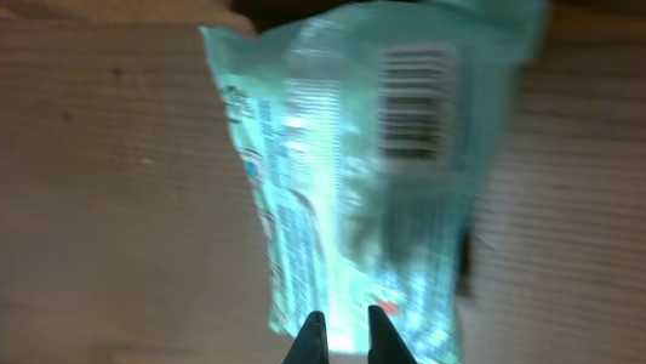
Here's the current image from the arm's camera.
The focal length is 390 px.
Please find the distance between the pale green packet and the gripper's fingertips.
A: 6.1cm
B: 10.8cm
A: 6.1cm
